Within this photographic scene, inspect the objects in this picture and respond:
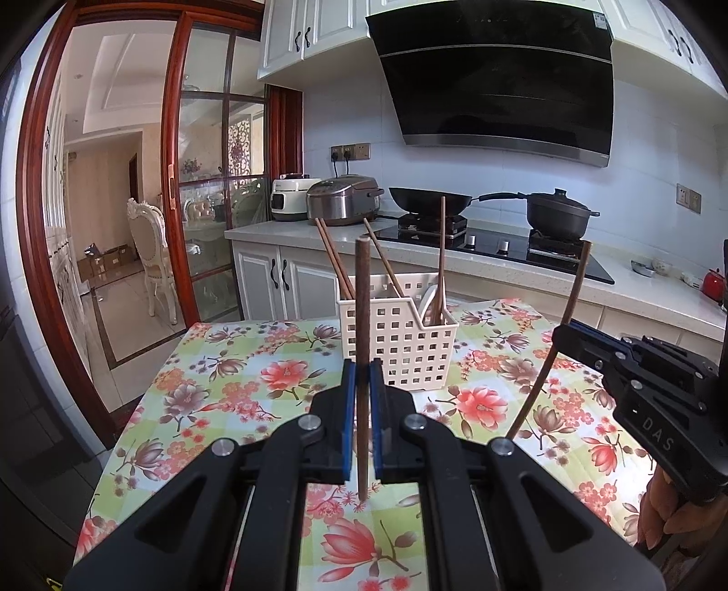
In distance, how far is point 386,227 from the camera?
1078mm

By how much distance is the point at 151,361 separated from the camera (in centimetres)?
152.4

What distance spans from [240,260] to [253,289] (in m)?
0.161

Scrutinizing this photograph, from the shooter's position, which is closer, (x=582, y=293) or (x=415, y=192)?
(x=582, y=293)

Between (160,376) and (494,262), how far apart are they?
2.534 ft

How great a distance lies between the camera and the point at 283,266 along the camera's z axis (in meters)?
1.106

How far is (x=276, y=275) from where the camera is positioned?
1.146 meters

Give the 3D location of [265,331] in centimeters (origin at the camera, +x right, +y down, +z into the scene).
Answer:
(-19.5, 6.4, 53.4)

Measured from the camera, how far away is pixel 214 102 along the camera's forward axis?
3.555ft

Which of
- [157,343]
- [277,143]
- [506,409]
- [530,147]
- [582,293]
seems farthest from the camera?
[157,343]

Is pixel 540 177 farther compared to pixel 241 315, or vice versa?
pixel 241 315

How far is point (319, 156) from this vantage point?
1504mm

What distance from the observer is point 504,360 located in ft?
1.420

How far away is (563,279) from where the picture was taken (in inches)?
21.45

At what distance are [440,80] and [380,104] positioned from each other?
1.548 feet

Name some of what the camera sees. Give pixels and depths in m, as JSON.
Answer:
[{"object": "white basket", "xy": [401, 337], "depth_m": 0.333}, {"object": "floral tablecloth", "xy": [237, 373], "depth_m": 0.410}, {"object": "upright chopstick", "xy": [363, 291], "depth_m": 0.113}]

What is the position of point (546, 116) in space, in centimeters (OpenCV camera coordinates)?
(66.7, -66.7, 69.6)

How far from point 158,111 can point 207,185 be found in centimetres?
386.0
